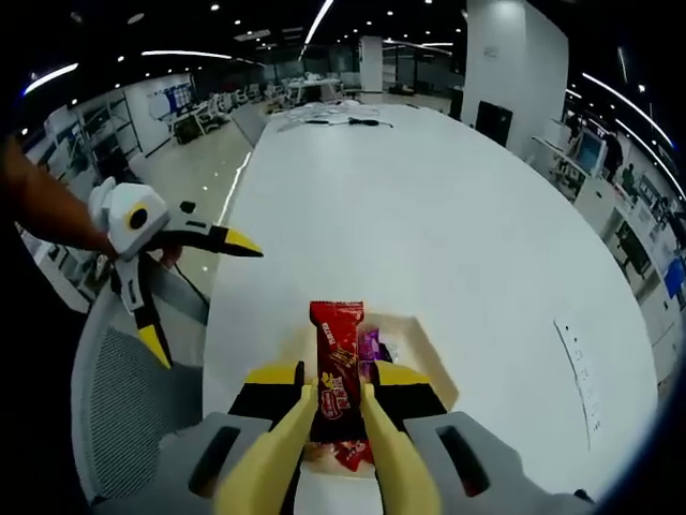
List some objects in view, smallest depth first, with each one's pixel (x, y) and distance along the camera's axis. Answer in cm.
1. purple snack packet: [368, 342]; 24.8 cm
2. beige tray: [404, 336]; 26.9 cm
3. grey mesh chair: [250, 119]; 88.0 cm
4. grey mesh chair: [239, 98]; 433.9 cm
5. grey mesh chair: [253, 91]; 434.0 cm

